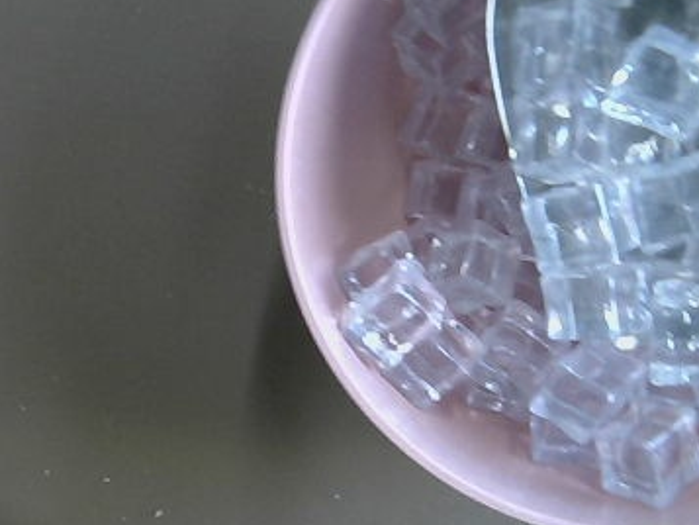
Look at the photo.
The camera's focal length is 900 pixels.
[INFO] the spot at pixel x=682, y=273 distance to camera: 26 centimetres
[INFO] the spot at pixel x=38, y=224 depth value: 35 centimetres
[INFO] range to the spot at pixel x=506, y=394: 29 centimetres
